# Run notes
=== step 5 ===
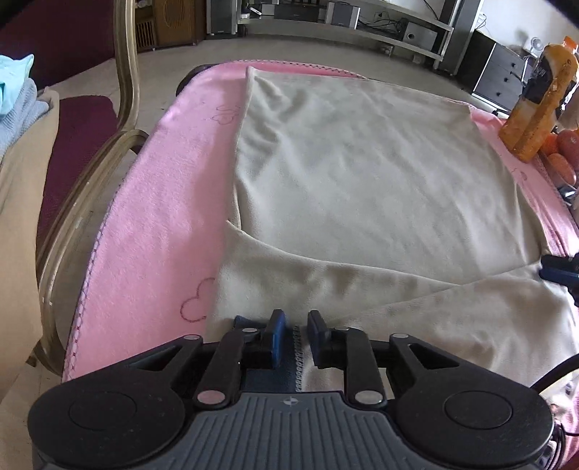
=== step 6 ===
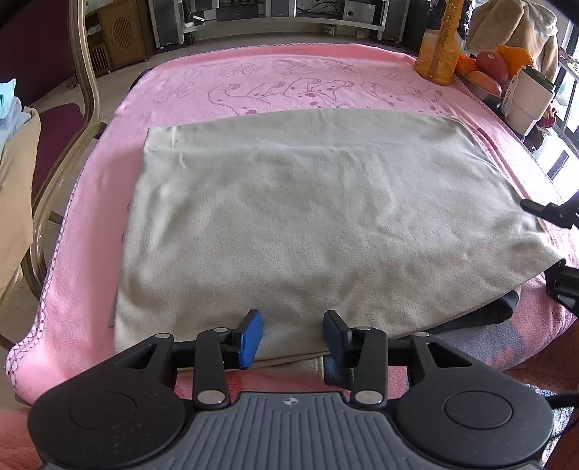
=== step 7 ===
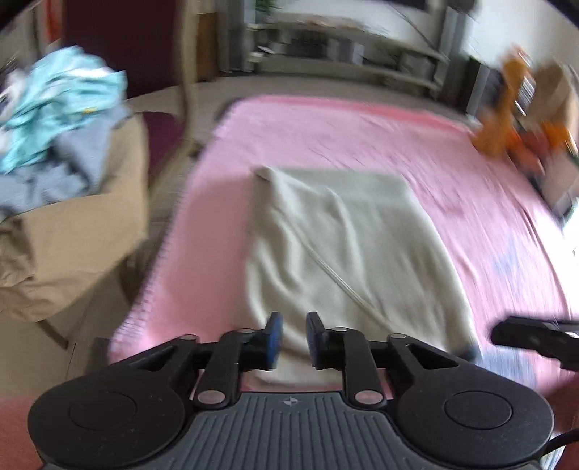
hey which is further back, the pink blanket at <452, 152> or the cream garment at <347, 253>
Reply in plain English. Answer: The pink blanket is farther.
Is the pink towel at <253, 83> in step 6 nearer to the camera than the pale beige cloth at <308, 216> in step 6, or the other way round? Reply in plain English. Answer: It looks like the pale beige cloth is nearer.
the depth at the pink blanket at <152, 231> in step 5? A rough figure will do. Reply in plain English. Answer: That's 197mm.
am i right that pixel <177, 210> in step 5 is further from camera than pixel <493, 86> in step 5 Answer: no
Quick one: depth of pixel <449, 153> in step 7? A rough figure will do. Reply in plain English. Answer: Estimated at 470mm.
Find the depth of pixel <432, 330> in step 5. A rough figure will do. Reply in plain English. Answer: Approximately 167mm.
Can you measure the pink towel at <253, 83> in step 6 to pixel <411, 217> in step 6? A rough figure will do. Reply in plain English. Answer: Just about 309mm.
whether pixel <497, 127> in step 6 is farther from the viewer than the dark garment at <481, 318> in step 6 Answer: yes
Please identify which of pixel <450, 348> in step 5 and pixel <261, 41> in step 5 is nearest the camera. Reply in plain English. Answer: Pixel <450, 348> in step 5, by the look of it.
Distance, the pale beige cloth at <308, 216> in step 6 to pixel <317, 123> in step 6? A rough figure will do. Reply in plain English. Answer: Approximately 143mm.
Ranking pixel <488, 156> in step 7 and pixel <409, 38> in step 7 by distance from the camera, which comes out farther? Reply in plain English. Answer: Pixel <409, 38> in step 7 is farther.
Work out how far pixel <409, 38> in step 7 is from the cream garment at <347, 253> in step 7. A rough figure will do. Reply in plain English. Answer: I get 2530mm.
